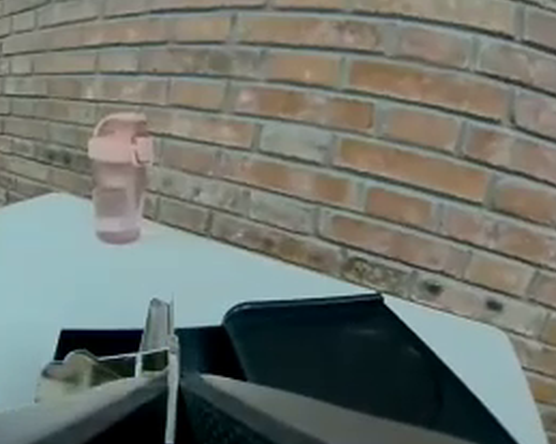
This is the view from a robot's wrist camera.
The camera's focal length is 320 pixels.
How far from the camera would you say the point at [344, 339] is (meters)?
0.236 meters or so.
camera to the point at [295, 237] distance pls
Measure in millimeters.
584 millimeters from the camera.
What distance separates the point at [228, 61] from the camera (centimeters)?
52.1 centimeters, roughly.
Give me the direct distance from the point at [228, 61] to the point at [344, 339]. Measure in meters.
It comes to 0.476 meters.
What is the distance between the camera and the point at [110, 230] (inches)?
Close to 16.9 inches.
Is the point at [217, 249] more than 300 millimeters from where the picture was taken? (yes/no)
Yes.
